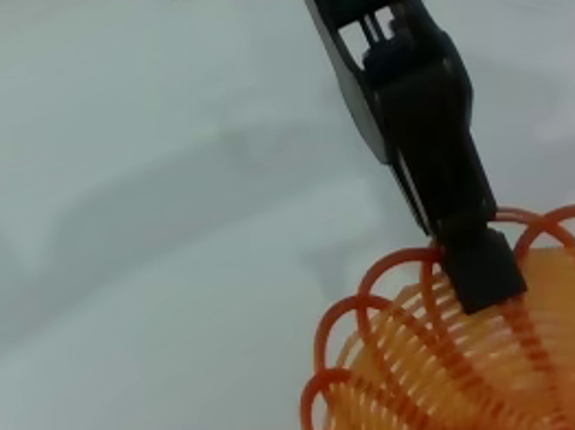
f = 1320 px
The z-distance from the camera to pixel (x=398, y=240) is 49 centimeters.
Along the camera's viewing axis, pixel (x=481, y=301) is 37 centimeters out.
Measured from the camera, pixel (x=483, y=55) is 60 centimeters away.
